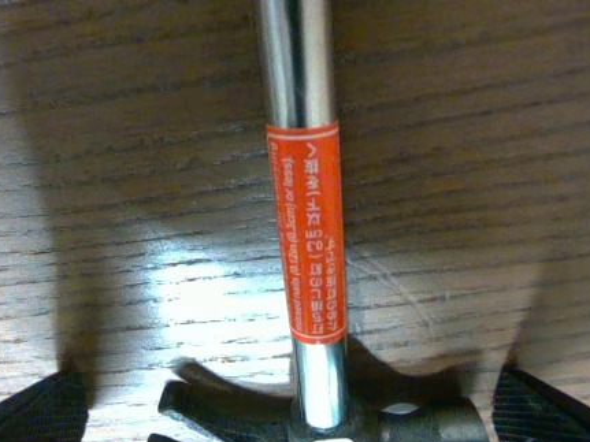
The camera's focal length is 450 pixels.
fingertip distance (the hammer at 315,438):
0.012 metres.
